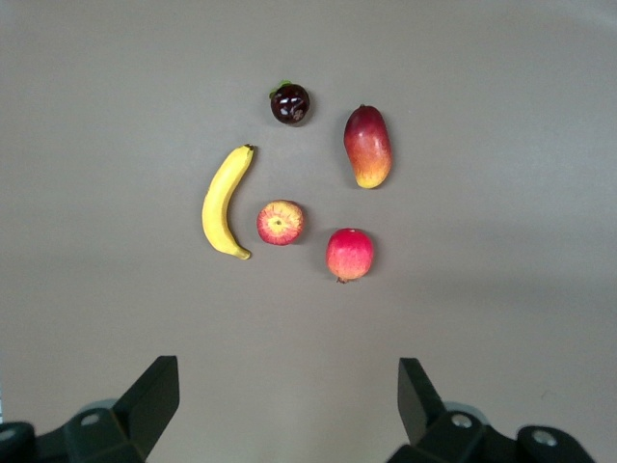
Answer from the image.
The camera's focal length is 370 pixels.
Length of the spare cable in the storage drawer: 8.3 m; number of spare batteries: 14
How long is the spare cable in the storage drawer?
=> 8.3 m
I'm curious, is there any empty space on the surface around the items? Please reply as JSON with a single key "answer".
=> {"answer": "yes"}
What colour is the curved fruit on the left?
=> The curved fruit is yellow.
How much further from the camera does pixel <93, 366> appear to be than the apple seen at <280, 222>? In meters, please. Just the number.
=> 0.158
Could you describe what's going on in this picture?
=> Several pieces of produce, or lifelike models of them, are spread out on a plain grey surface. Two dark gripper fingers reach in from the bottom corners, and nothing is being held between them.
Which sits closer to the camera, pixel <407, 382> or the banana seen at <224, 201>, in this frame?
=> pixel <407, 382>
What depth would a depth sensor at the camera report for pixel <404, 61>? In meters, please. Just the number.
=> 0.577
